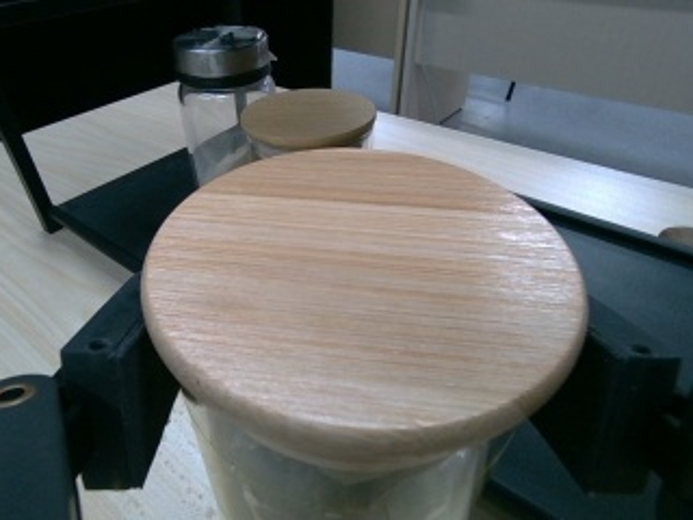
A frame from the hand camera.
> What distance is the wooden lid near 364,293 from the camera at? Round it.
Around 7 centimeters
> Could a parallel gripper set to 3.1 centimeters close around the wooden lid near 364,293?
No
